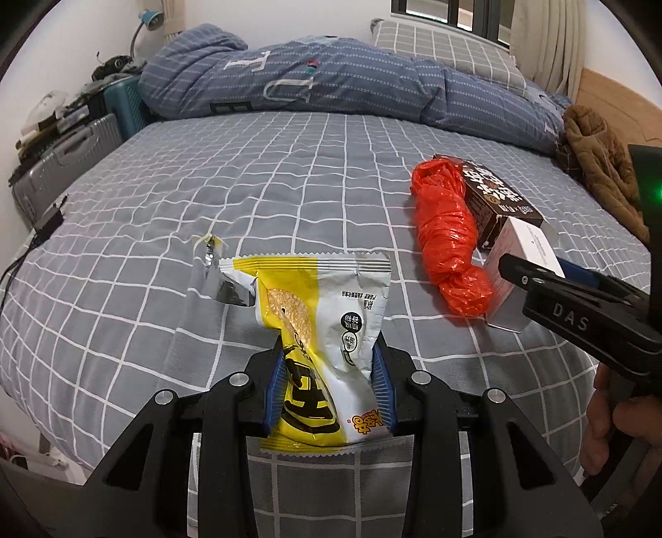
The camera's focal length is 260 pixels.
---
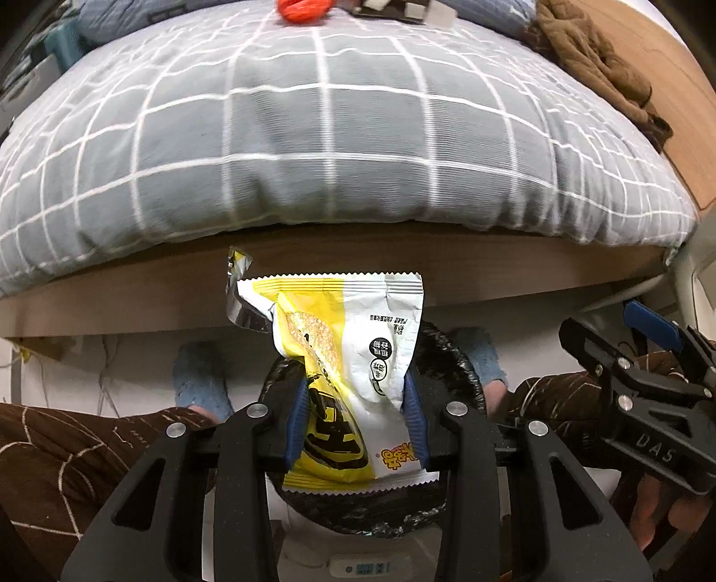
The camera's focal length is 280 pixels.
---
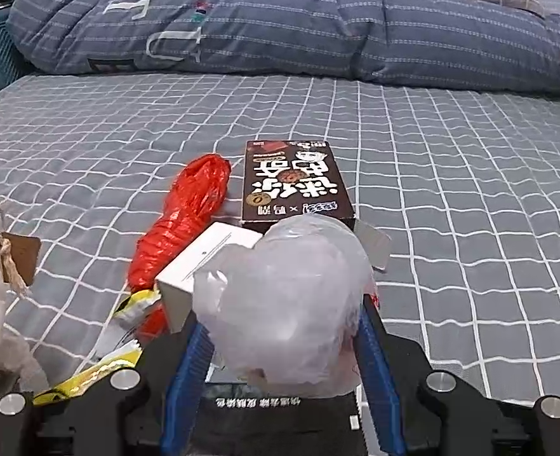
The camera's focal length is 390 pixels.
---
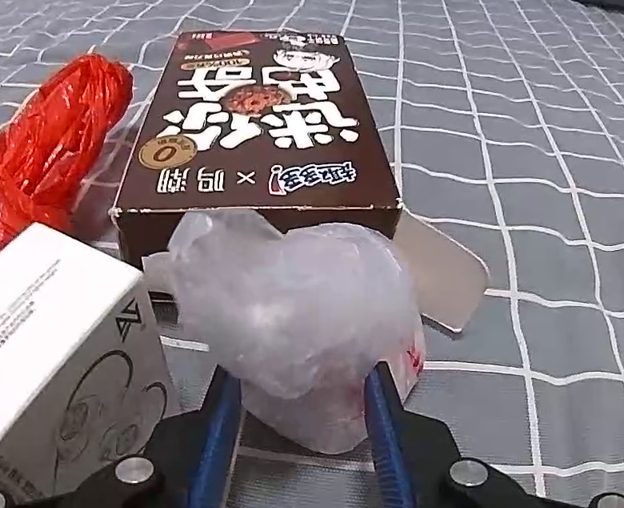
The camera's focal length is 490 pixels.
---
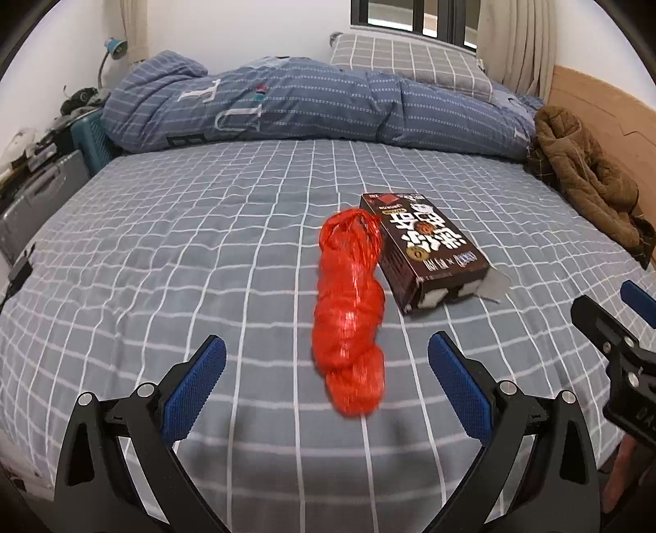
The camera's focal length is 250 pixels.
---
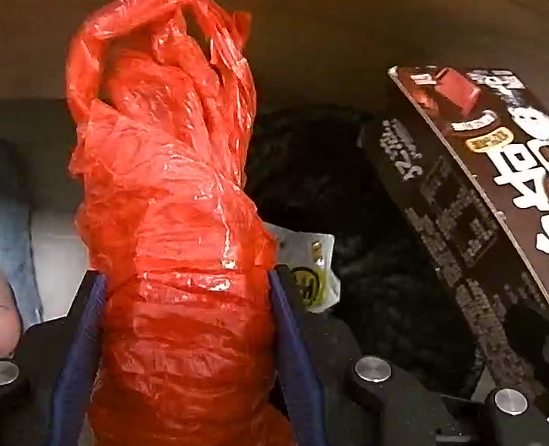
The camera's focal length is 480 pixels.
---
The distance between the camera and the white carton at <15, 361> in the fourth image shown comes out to 8.6cm.
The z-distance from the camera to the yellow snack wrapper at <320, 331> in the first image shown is 9.7cm.
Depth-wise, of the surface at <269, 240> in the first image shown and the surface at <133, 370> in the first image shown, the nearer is the surface at <133, 370> in the first image shown.
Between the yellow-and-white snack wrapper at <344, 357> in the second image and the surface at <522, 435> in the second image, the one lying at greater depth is the yellow-and-white snack wrapper at <344, 357> in the second image.
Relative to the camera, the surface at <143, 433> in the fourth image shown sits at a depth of 12.6cm.
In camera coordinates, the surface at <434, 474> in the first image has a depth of 3.9cm.
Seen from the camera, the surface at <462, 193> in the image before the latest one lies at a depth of 45.2cm.
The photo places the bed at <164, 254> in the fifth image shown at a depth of 27.9cm.
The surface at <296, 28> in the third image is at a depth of 72.4cm.
